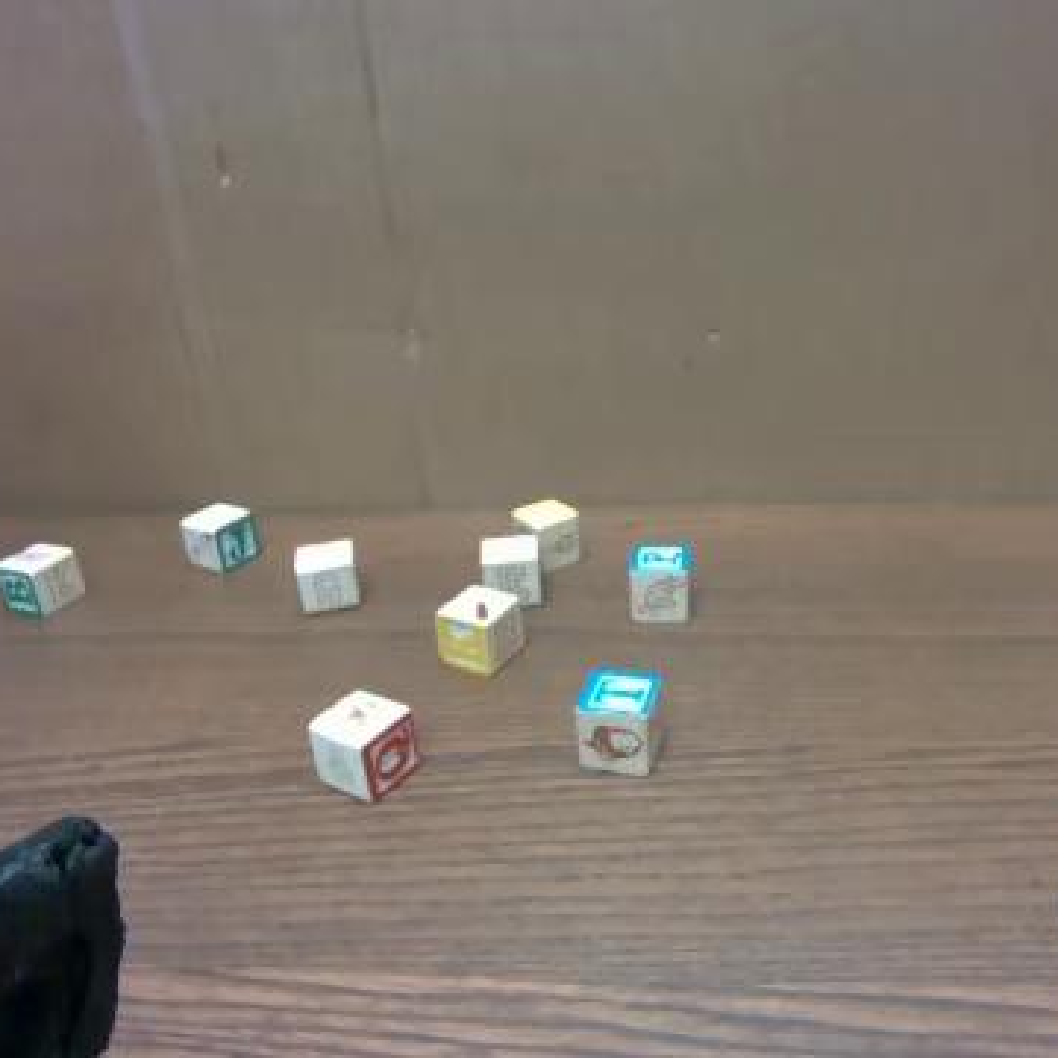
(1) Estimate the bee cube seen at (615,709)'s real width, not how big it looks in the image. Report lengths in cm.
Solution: 3.4 cm
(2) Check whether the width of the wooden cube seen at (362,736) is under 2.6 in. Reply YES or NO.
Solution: YES
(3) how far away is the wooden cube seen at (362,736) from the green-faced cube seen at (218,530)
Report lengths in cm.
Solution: 24.8 cm
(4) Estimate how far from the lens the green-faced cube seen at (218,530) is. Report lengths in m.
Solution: 0.568 m
